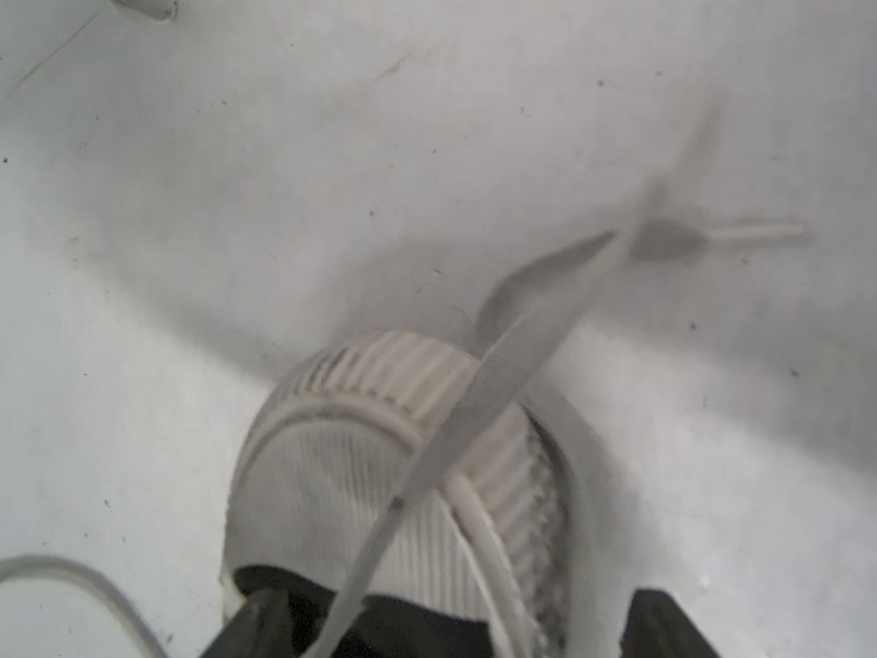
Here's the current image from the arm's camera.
how much to nudge the hand left or right for the ribbed toe cap at (367, 471)
1.9 cm left

What is the depth gap between the gripper fingertips and the ribbed toe cap at (367, 471), along the approach direction only?
roughly 2.8 cm

